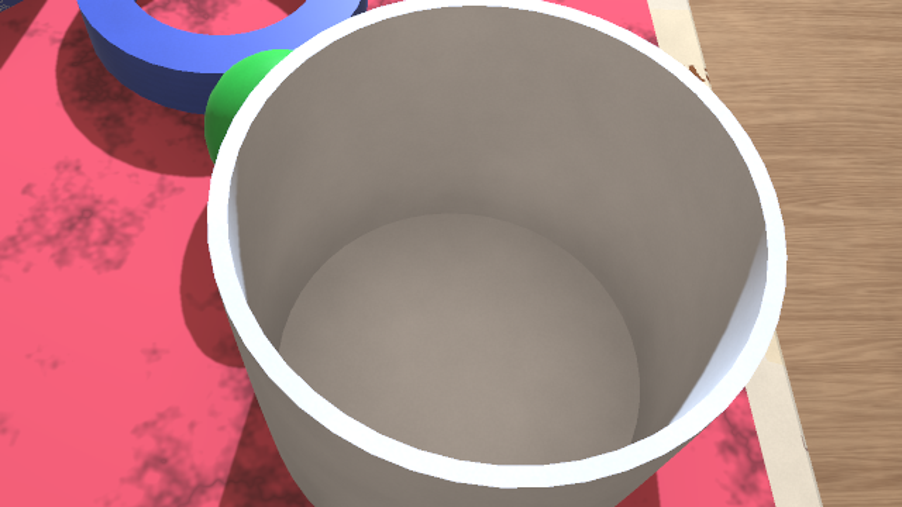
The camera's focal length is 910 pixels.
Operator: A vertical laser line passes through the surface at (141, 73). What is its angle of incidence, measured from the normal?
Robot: approx. 90°
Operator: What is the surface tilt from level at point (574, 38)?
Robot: approx. 89°
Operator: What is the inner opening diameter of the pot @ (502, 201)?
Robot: approx. 127 mm
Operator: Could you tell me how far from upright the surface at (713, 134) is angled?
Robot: approx. 1°
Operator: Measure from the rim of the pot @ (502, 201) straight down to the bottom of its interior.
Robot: approx. 98 mm
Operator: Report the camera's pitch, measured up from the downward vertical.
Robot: approx. 31°
